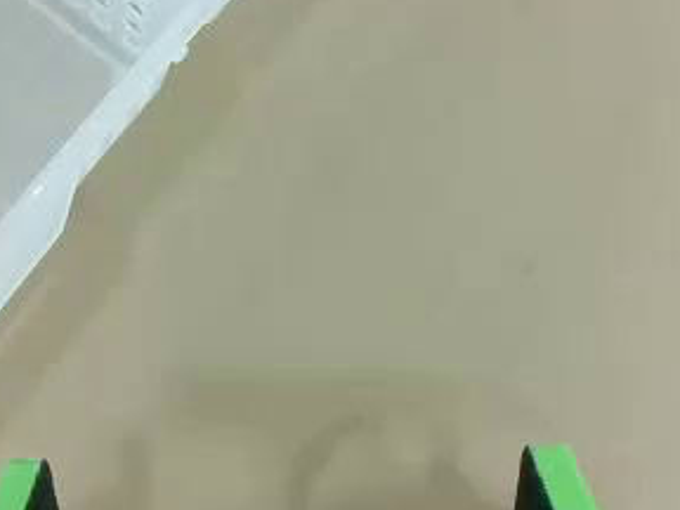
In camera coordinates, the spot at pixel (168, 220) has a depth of 26 centimeters.
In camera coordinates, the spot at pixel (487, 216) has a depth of 28 centimeters.
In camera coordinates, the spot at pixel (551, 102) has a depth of 30 centimeters.
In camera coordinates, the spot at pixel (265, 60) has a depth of 27 centimeters.
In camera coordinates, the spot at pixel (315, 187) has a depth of 27 centimeters.
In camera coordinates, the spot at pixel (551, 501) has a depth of 12 centimeters.
